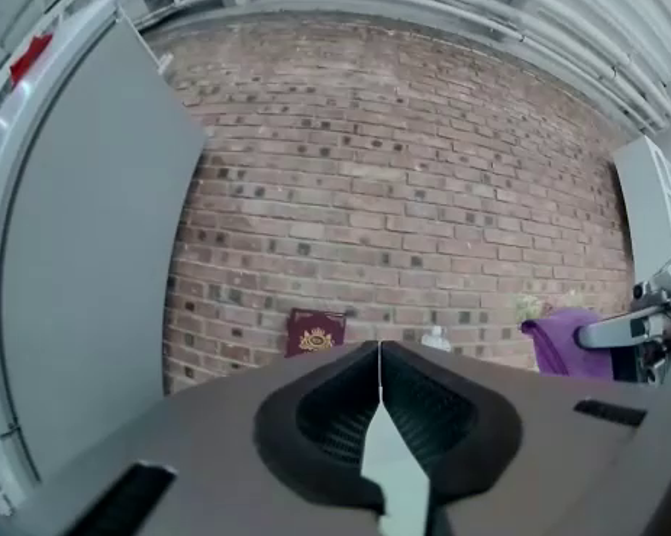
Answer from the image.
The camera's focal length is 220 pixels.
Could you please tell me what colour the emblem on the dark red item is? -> The emblem is gold.
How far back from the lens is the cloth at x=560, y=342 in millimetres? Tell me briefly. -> Approximately 159 millimeters.
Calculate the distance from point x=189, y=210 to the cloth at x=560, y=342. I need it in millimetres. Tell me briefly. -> Roughly 998 millimeters.
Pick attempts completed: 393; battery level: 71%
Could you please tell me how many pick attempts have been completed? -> 393 pick attempts have been completed.
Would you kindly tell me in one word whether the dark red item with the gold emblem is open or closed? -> Closed
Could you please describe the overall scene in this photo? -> The wide-angle view shows a brick-patterned surface with a gripper and its dark, ribbed fingers in the foreground. A dark red item with a gold emblem and a small white object lie near the gripper, and something purple is beside some mechanical equipment on the right. A large pale grey panel stands on the left, and white pipes or rails run along the top.
